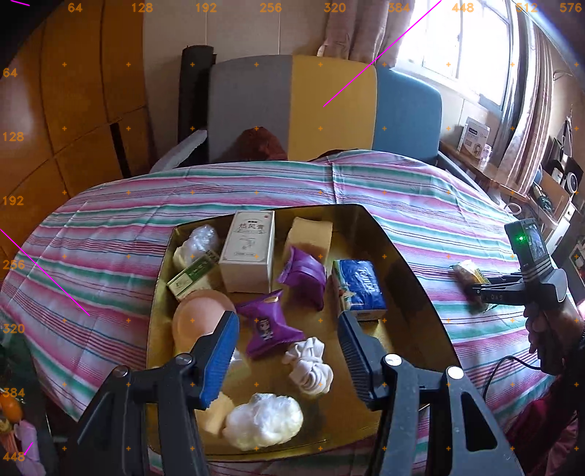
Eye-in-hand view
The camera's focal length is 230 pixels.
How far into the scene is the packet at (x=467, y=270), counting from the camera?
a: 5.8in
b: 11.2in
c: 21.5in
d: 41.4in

b

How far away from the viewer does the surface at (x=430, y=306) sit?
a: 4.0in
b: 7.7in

b

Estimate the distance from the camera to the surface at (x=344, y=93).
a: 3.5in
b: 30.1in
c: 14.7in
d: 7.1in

b

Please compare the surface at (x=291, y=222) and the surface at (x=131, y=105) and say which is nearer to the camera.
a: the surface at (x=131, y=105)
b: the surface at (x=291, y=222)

b

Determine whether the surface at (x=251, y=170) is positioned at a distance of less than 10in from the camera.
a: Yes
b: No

b

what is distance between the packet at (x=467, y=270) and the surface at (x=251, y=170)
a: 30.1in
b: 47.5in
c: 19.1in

c

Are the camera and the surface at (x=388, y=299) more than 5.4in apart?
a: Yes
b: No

a

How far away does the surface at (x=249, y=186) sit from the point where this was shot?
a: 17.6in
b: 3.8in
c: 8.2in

a

